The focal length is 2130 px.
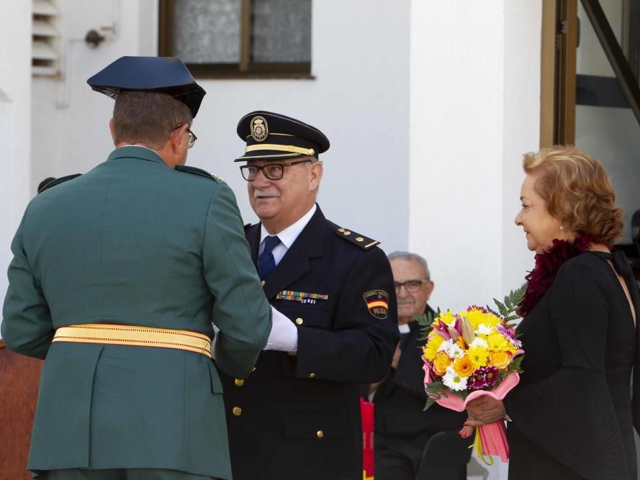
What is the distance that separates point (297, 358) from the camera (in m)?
5.86

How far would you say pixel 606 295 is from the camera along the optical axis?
18.7 ft

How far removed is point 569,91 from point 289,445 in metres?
3.26

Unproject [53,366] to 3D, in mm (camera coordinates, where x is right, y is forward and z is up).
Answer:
(-632, 5047, -301)

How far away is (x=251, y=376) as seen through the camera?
621 centimetres

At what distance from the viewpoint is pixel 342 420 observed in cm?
623

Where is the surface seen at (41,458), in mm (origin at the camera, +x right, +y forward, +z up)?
(-651, 4969, -511)

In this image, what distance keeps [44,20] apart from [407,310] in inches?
225

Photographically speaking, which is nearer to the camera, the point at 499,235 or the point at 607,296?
the point at 607,296

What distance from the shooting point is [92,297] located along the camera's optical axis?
496 cm

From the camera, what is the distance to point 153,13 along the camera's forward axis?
15.2 meters

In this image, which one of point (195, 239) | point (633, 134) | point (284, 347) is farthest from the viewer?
point (633, 134)

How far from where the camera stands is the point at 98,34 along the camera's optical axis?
15.0 metres

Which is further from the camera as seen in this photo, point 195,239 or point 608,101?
point 608,101

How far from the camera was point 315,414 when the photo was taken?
6156 millimetres

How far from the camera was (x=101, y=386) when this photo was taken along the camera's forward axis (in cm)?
491

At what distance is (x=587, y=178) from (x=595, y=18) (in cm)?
337

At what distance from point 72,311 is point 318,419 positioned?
132 cm

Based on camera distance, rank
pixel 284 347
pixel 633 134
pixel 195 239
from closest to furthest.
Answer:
pixel 195 239 → pixel 284 347 → pixel 633 134

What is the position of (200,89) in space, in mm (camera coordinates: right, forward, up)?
(-303, 5399, 382)

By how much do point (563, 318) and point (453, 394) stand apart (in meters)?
0.46

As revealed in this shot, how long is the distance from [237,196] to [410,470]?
5432 millimetres

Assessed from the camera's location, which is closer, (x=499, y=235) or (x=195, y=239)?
(x=195, y=239)
